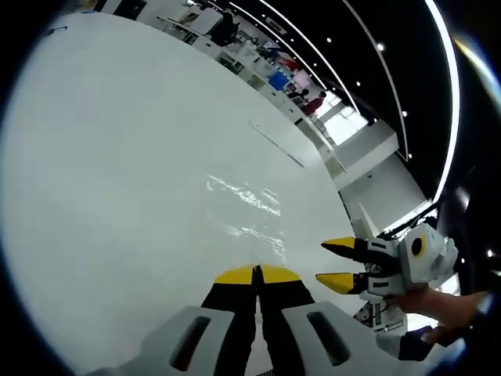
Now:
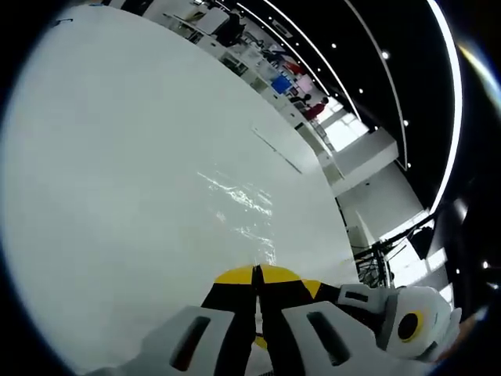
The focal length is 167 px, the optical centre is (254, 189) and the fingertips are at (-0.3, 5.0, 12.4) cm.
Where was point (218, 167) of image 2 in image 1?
[222, 167]
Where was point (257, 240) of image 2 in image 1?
[266, 239]
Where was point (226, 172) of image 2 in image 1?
[227, 171]
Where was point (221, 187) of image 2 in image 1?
[228, 187]
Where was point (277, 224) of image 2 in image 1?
[284, 222]
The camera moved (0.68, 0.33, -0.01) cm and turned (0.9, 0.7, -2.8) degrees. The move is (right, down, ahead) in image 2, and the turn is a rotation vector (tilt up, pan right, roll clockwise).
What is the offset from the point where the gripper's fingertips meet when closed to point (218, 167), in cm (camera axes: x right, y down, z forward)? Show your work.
Match in image 1: (222, 167)
Lens distortion: small
With the camera's turn undone = (222, 167) rotated by (-0.9, -0.7, 2.8) degrees = (221, 168)
Shift in x = 221 − 218 = 3 px, too small to triangulate
Depth by eye ≈ 29.7 cm
Right of the camera ≈ -6.6 cm
Down from the camera ≈ -4.0 cm
Offset = (right, down, depth) − fingertips = (-6.6, -4.0, 29.7) − (-0.3, 5.0, 12.4) = (-6.3, -9.0, 17.3) cm
Would the fingertips close on that exact spot? no
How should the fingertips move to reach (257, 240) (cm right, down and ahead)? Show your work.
Match in image 1: (266, 239)
Lens distortion: small
With the camera's turn undone = (266, 239) rotated by (-0.9, -0.7, 2.8) degrees = (261, 242)
Shift in x = 261 − 257 = 4 px, too small to triangulate
Depth by eye ≈ 27.1 cm
Right of the camera ≈ 0.5 cm
Down from the camera ≈ 8.5 cm
Offset = (right, down, depth) − fingertips = (0.5, 8.5, 27.1) − (-0.3, 5.0, 12.4) = (0.8, 3.5, 14.7) cm
Would the fingertips close on that exact spot? no
